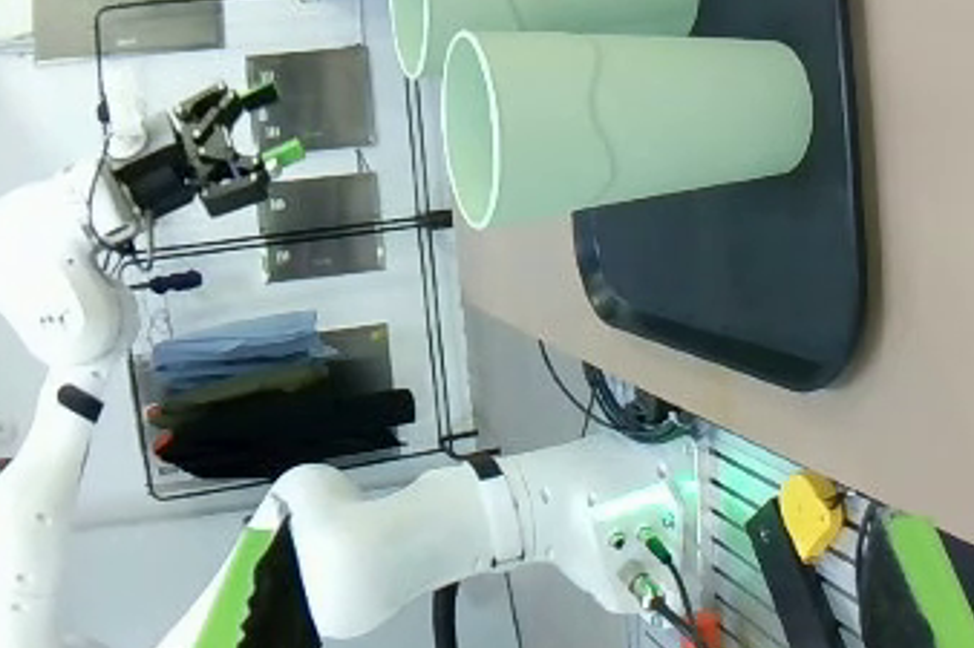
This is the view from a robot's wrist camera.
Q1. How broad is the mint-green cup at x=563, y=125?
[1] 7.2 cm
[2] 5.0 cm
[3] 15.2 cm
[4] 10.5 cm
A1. [1] 7.2 cm

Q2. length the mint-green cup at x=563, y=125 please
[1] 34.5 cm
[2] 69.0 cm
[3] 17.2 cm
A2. [3] 17.2 cm

